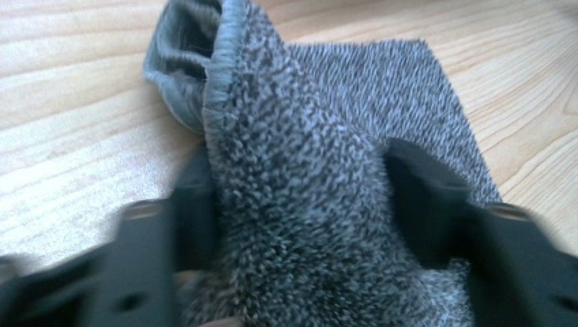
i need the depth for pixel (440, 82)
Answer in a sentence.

I'd say 14.1 centimeters.

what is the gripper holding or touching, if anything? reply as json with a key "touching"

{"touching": "grey fuzzy cloth"}

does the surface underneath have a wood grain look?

yes, light wood grain

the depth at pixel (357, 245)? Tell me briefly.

Looks like 8.2 centimeters.

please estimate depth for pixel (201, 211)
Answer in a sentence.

I'd estimate 7.3 centimeters.

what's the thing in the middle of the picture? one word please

cloth

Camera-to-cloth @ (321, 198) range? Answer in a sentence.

I'd estimate 7.9 centimeters.

